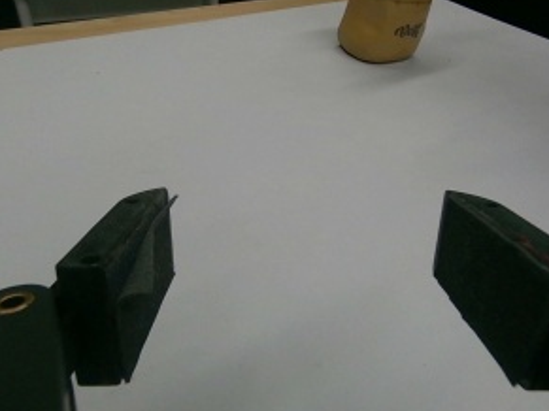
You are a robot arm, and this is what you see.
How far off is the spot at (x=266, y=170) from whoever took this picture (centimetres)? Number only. 26.4
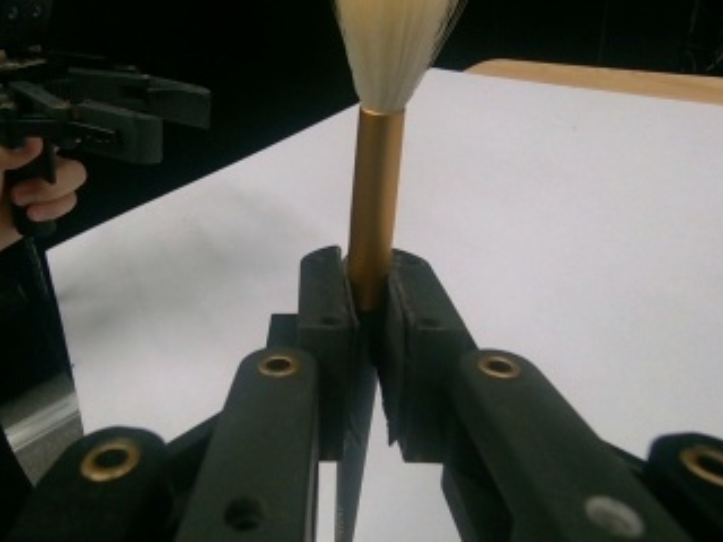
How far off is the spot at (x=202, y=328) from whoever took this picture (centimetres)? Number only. 31.3
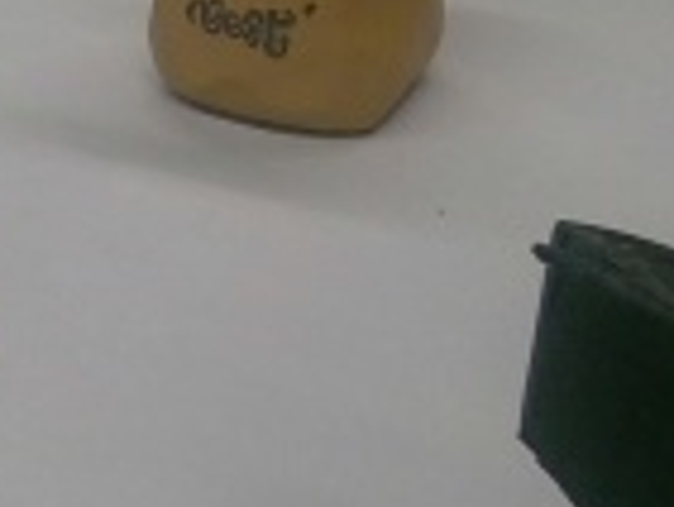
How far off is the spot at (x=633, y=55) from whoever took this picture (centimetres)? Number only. 34.2
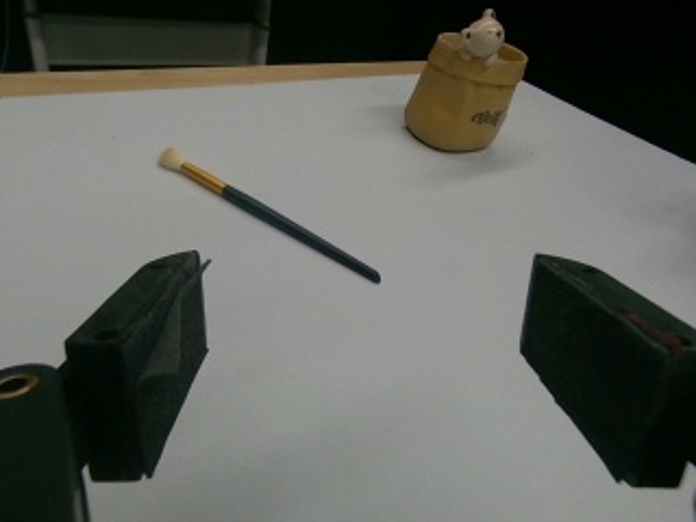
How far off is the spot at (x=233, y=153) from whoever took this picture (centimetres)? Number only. 32.9
